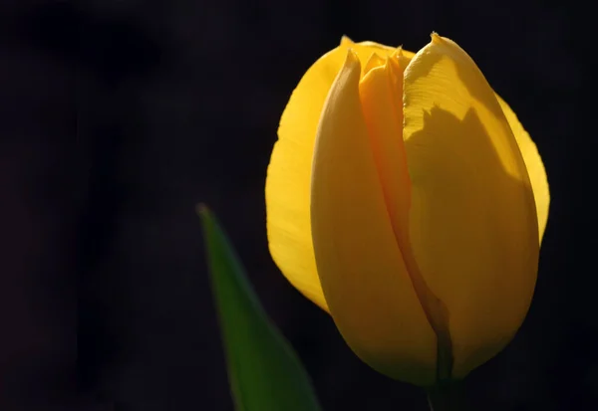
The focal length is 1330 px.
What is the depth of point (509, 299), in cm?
24.2
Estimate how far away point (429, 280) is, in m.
0.240
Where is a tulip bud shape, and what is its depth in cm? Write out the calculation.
Location: (409, 207)
Edge pixels: (361, 43), (456, 377)
Apparent size = √((456 - 361)² + (377 - 43)²) = 347 px
Physical size ≈ 6.3 cm
Distance from the camera = focal length × physical size / apparent size = 1330 × 6.3 / 347 = 24.1 cm
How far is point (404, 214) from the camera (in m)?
0.242
